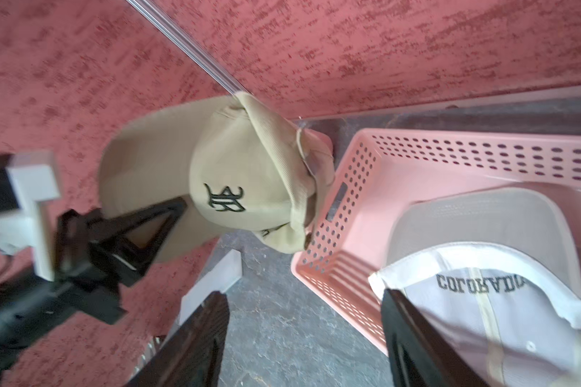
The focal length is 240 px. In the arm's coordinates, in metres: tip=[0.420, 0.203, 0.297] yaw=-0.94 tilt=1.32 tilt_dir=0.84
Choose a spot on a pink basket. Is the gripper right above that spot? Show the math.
Pink basket: at (399, 168)
Going straight down, the gripper lands at: (474, 378)
Error right in the image ≈ 0.005 m, after correcting for the viewing angle (in raw pixels, the point is left of the landing spot)
Error up in the image ≈ 0.270 m
Image right, in the arm's axes = (cos(yaw), sin(yaw)) = (cos(-0.94), sin(-0.94)) = (0.590, -0.808)
Image up, in the arm's axes = (-sin(yaw), cos(yaw)) = (0.808, 0.590)
Move = error right × image right + error up × image up = 0.005 × (0.590, -0.808) + 0.270 × (0.808, 0.590) = (0.221, 0.155) m
Goal = tip + move = (0.420, 0.203) + (0.221, 0.155) = (0.641, 0.358) m
Distance to move = √(0.221² + 0.155²) = 0.270 m
Lined up (within 0.02 m)? 0.270 ≥ 0.02, so no
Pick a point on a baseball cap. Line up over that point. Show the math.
Baseball cap: at (218, 151)
Going straight down, the gripper lands at: (474, 378)
Error right in the image ≈ -0.110 m
Error up in the image ≈ 0.157 m
Image right, in the arm's axes = (cos(yaw), sin(yaw)) = (cos(-0.94), sin(-0.94)) = (0.590, -0.808)
Image up, in the arm's axes = (-sin(yaw), cos(yaw)) = (0.808, 0.590)
Move = error right × image right + error up × image up = -0.110 × (0.590, -0.808) + 0.157 × (0.808, 0.590) = (0.062, 0.182) m
Goal = tip + move = (0.420, 0.203) + (0.062, 0.182) = (0.482, 0.385) m
Distance to move = √(0.062² + 0.182²) = 0.192 m
Lined up already (within 0.02 m)? 0.192 ≥ 0.02, so no
